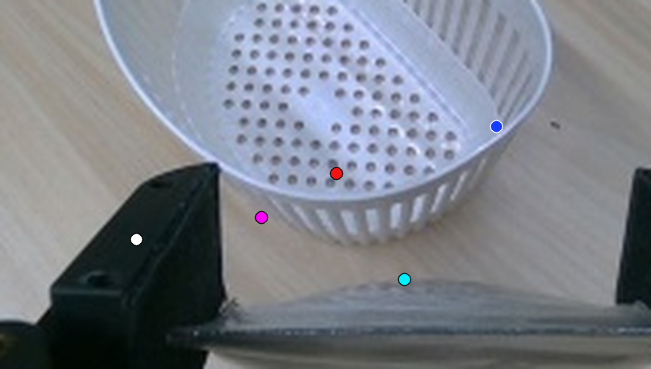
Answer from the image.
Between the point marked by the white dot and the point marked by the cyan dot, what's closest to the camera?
The point marked by the white dot
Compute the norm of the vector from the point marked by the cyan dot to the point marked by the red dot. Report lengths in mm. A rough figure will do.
55 millimeters
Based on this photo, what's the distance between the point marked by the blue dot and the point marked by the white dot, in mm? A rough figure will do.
220 millimeters
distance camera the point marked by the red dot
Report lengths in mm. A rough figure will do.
302 millimeters
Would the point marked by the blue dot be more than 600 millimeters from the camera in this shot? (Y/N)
N
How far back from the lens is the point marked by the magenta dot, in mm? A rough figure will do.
302 millimeters
